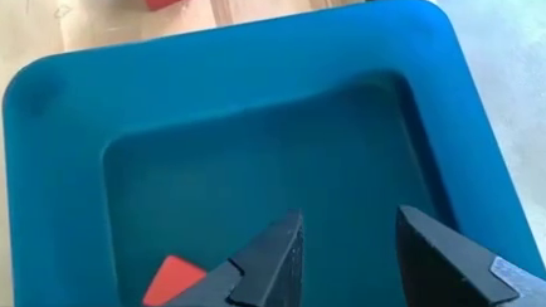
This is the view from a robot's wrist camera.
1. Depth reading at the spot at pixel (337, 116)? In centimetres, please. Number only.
23.3
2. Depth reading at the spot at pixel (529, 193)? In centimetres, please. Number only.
109.1
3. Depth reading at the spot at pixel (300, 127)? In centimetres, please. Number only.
23.2
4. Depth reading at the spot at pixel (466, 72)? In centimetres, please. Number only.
17.0
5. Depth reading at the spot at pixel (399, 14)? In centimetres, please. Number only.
18.3
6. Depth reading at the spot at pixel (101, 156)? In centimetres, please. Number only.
22.3
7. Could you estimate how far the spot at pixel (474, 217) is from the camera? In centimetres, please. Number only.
18.6
